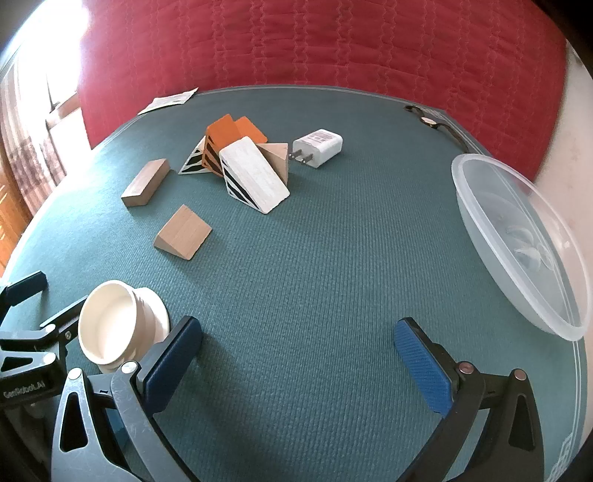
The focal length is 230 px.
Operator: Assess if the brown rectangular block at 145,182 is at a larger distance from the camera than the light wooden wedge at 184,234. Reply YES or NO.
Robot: YES
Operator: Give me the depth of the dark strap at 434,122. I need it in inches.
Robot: I'd estimate 12.2 inches.
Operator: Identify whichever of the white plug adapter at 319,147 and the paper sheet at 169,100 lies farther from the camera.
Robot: That would be the paper sheet.
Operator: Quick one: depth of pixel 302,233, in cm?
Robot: Close to 15.1 centimeters.
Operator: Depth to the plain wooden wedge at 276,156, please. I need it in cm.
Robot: Somewhere near 16.2 centimeters.
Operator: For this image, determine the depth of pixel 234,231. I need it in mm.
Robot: 152 millimeters or so.
